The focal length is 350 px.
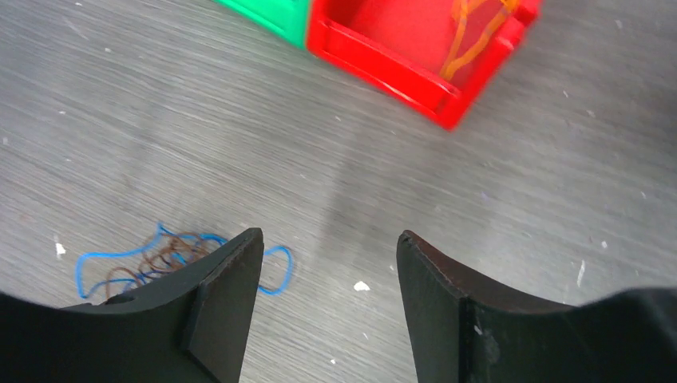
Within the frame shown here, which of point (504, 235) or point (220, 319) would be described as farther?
point (504, 235)

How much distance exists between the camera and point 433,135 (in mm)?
258

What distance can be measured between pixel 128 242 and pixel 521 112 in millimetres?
338

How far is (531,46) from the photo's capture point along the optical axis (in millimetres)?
247

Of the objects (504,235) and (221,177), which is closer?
(504,235)

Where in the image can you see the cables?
(160, 263)

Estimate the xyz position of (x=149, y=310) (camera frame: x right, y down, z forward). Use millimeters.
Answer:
(-34, 21, 62)

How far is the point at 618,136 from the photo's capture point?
0.236m

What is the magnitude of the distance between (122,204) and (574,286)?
36.7 cm

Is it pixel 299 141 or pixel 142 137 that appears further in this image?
pixel 142 137

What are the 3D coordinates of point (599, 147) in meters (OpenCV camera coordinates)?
(0.185, -0.034, 0.238)

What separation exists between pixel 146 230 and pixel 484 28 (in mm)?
318

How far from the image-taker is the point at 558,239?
0.241m

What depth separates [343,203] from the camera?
270 millimetres

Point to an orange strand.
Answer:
(478, 45)

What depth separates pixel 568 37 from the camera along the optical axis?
0.796ft

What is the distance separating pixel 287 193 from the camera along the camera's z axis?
278 millimetres

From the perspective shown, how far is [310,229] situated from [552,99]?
0.201 m

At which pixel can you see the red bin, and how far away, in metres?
(383, 72), 0.228 metres

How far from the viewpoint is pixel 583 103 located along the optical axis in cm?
24.0
